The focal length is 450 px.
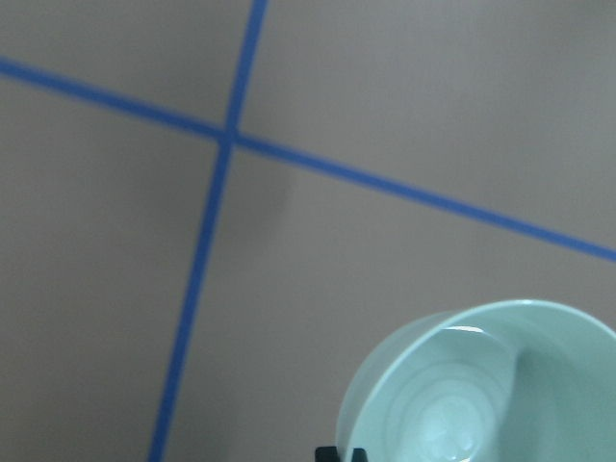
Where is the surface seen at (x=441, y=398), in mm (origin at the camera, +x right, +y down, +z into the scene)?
(60, 75, 202)

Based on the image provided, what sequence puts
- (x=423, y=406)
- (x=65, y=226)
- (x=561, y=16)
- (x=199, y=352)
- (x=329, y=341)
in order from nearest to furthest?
1. (x=423, y=406)
2. (x=65, y=226)
3. (x=199, y=352)
4. (x=329, y=341)
5. (x=561, y=16)

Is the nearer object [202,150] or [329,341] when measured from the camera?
[202,150]

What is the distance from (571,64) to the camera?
0.39 m

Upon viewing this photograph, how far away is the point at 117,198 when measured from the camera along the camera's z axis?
0.30 m

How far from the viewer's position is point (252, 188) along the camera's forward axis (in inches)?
12.73

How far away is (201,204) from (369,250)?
13.2cm

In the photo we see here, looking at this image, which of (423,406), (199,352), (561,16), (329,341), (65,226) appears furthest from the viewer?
(561,16)

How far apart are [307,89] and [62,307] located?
8.88 inches

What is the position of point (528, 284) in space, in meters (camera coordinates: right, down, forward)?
(0.192, 0.044, 0.390)

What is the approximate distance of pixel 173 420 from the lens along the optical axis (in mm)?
316

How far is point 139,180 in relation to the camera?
302 mm

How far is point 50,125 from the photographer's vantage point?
28.6 centimetres

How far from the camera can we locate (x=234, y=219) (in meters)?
0.32

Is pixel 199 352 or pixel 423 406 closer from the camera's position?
pixel 423 406

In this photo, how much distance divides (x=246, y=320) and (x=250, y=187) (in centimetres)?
9.7

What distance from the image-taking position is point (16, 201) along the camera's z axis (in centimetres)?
28.4

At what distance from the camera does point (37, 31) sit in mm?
281

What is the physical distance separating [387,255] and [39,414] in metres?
0.27

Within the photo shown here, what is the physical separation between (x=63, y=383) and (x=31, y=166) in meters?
0.14

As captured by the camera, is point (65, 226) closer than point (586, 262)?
Yes

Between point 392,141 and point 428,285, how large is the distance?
0.391ft

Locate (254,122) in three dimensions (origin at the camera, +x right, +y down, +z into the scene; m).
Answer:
(-0.038, -0.079, 0.320)
